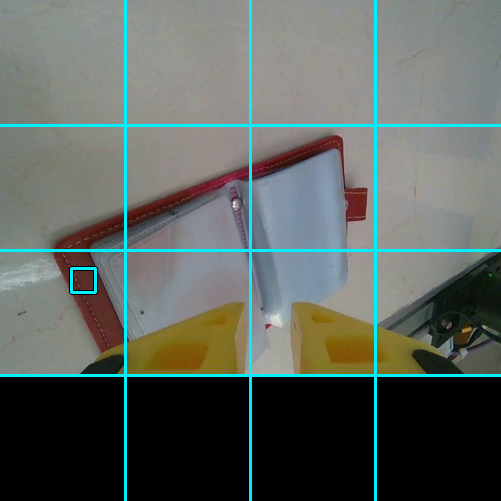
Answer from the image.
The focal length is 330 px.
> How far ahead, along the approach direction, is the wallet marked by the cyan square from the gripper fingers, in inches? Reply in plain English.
The along-axis distance from the fingertips to the wallet marked by the cyan square works out to 1.3 inches.
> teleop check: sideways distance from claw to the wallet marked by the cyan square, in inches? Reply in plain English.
Relative to the jaws, the side-to-side position of the wallet marked by the cyan square is 2.9 inches left.
